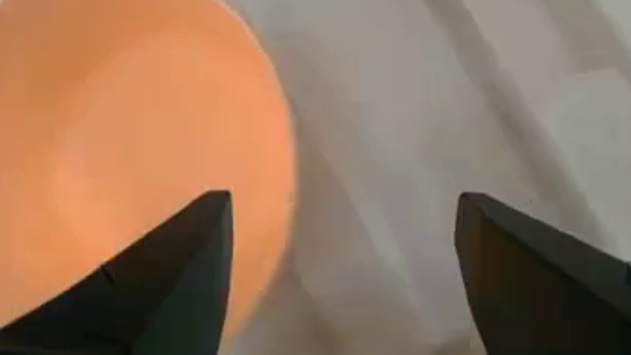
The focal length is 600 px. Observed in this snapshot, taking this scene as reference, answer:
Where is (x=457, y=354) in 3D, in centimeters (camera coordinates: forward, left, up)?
(25.7, -5.8, -7.2)

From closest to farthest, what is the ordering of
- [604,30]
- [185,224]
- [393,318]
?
1. [185,224]
2. [604,30]
3. [393,318]

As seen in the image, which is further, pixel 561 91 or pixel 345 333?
pixel 345 333

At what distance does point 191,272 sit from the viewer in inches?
3.00

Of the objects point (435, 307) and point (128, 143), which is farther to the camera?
point (128, 143)

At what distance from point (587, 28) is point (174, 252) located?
0.692 feet

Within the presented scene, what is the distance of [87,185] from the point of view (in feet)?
0.96

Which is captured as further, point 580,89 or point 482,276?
point 580,89

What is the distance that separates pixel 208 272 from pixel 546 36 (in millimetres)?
200

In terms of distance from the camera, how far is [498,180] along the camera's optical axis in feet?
0.81

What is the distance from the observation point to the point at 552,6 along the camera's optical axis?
0.779 ft

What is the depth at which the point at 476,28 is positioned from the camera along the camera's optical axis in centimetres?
24.6

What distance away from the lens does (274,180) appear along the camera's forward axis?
0.27m

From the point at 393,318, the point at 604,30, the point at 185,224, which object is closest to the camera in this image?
the point at 185,224

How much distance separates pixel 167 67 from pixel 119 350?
0.24 m

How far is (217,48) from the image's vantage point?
0.881 ft

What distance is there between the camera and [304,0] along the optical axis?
0.866 ft

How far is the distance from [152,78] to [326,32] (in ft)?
0.29

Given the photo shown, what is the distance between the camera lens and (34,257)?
0.28 metres

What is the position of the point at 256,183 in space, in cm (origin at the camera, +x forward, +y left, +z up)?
(27.2, 2.7, -0.3)

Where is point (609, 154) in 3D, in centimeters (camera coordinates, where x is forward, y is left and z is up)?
(23.6, -11.4, 0.9)

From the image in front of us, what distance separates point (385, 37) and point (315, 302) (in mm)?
120

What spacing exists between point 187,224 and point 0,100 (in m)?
0.22
